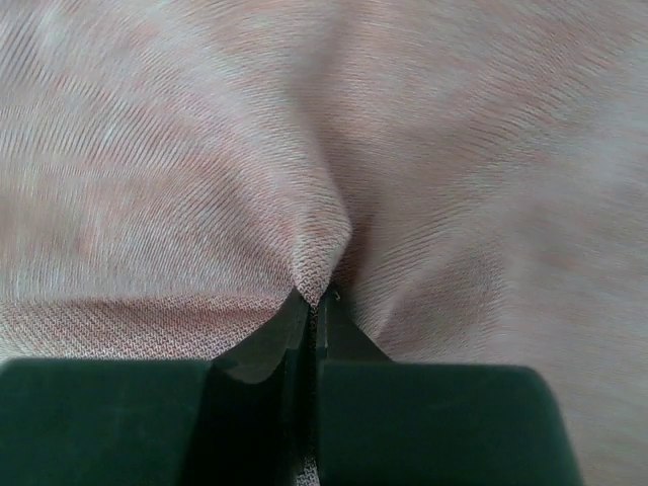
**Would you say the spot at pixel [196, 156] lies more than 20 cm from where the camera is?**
No

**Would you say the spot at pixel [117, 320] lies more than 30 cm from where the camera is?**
No

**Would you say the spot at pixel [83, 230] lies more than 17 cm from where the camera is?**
No

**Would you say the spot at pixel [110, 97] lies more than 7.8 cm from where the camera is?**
Yes

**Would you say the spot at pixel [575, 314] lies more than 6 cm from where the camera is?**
Yes

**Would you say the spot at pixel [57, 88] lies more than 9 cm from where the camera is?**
Yes

